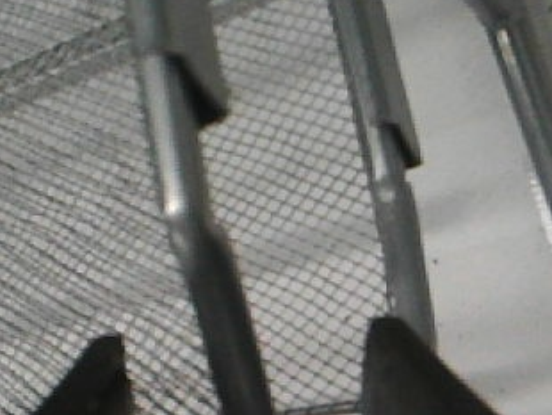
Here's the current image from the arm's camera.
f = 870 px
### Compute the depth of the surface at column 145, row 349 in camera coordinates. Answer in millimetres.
I'd estimate 264 mm.

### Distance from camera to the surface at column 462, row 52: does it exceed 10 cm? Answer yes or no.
Yes.

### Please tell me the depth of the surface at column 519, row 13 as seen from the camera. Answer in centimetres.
I'd estimate 19.9 cm.

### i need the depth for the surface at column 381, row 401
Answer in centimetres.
It's roughly 10.3 cm from the lens.

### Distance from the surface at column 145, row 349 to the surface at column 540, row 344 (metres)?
I'd say 0.114 m.

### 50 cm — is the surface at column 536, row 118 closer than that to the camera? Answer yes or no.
Yes.

